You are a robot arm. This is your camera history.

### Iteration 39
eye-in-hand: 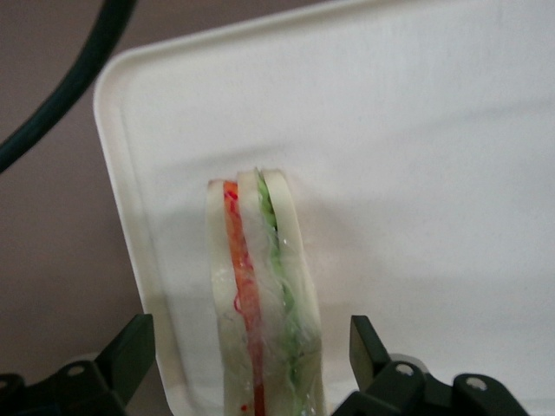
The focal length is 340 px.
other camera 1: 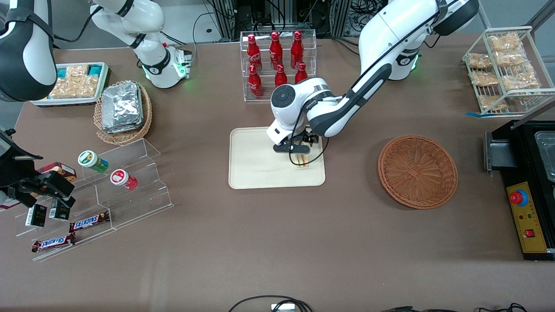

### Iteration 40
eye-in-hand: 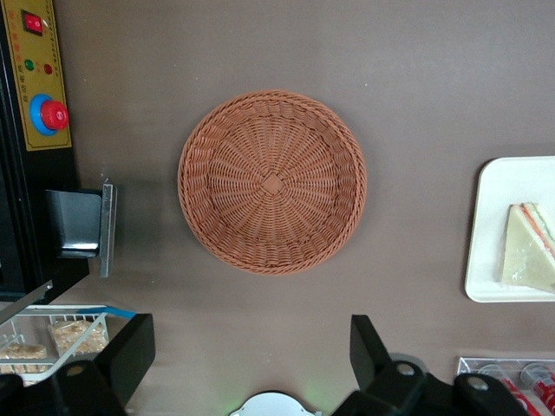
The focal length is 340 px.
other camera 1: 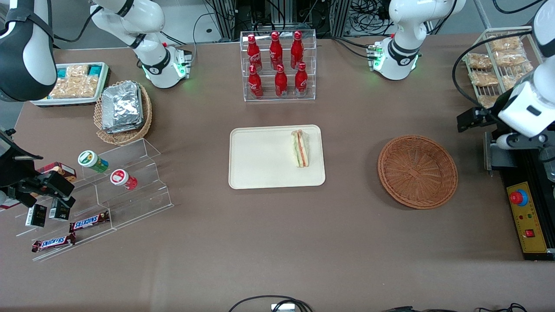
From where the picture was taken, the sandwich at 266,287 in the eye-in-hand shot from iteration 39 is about sixteen centimetres away.
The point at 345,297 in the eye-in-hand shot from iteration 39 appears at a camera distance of twenty-two centimetres.
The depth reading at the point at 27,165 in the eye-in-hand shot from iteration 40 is forty-six centimetres.
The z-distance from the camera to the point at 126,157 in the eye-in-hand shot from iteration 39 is twenty-two centimetres.
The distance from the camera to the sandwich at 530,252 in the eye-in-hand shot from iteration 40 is fifty-nine centimetres.
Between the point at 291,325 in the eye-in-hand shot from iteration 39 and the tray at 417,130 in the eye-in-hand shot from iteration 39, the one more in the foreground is the point at 291,325 in the eye-in-hand shot from iteration 39.
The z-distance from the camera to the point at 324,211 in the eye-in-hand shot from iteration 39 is twenty-one centimetres.
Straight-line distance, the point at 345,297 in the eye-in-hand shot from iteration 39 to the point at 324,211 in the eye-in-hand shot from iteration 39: six centimetres.
